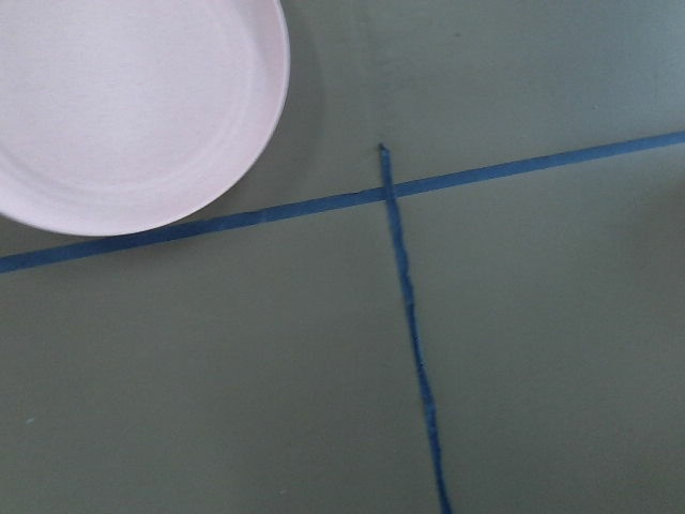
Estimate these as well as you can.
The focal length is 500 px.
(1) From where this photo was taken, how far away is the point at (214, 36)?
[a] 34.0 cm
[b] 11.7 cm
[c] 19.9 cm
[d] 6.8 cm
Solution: a
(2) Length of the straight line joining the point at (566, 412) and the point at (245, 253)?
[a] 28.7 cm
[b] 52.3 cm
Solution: a
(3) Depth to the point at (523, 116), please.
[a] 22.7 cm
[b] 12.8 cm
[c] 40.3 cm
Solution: c
